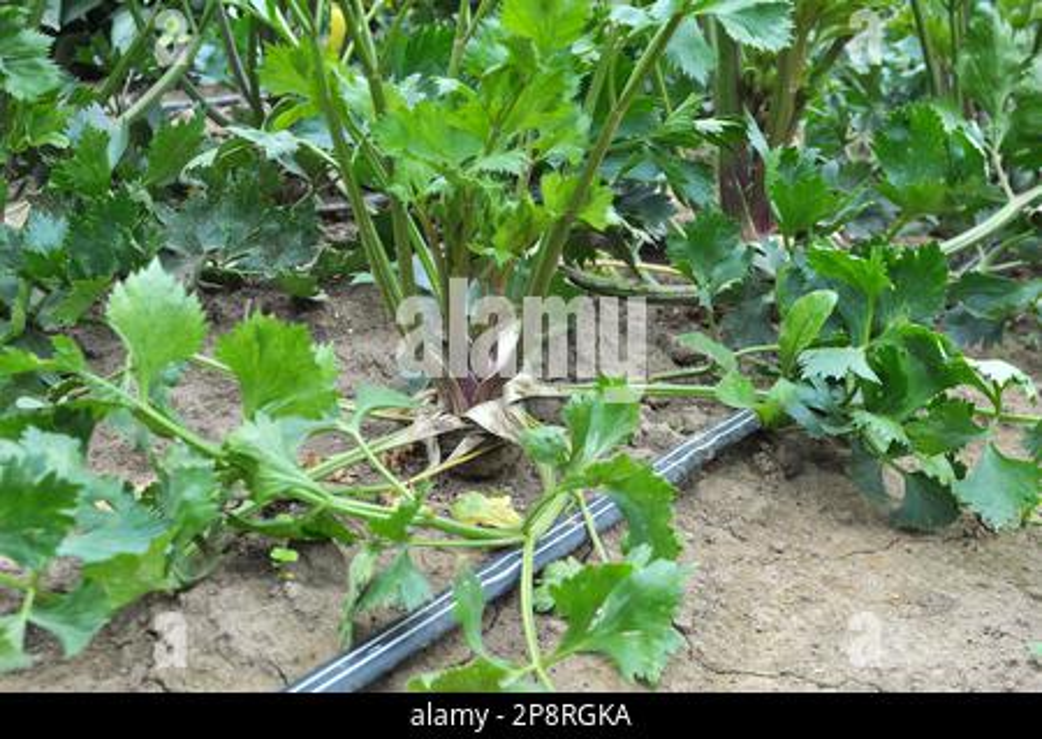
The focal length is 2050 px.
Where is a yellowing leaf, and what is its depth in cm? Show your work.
Pixel: (487, 510)
Edge pixels: (452, 506), (522, 520)
Span in the image = √((522 − 452)² + (520 − 506)²) = 71 px
Physical span ≈ 3.8 cm
Depth = focal length × physical span ÷ span in the image = 2050 × 3.8 ÷ 71 = 109.7 cm
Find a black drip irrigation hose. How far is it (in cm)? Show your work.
Pixel: (510, 568)
Edge pixels: (288, 689), (756, 415)
Span in the image = √((756 − 288)² + (689 − 415)²) = 542 px
Physical span ≈ 27.5 cm
Depth = focal length × physical span ÷ span in the image = 2050 × 27.5 ÷ 542 = 104.0 cm
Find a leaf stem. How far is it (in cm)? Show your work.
Pixel: (596, 158)
Edge pixels: (529, 293), (674, 12)
Span in the image = √((674 − 529)² + (293 − 12)²) = 316 px
Physical span ≈ 18.3 cm
Depth = focal length × physical span ÷ span in the image = 2050 × 18.3 ÷ 316 = 118.7 cm
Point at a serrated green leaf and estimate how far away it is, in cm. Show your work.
Pixel: (624, 615)
Edge pixels: (554, 598), (681, 638)
Span in the image = √((681 − 554)² + (638 − 598)²) = 133 px
Physical span ≈ 6.4 cm
Depth = focal length × physical span ÷ span in the image = 2050 × 6.4 ÷ 133 = 98.6 cm
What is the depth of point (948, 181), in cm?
138.5
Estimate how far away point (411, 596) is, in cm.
101.8
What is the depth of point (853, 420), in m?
1.218
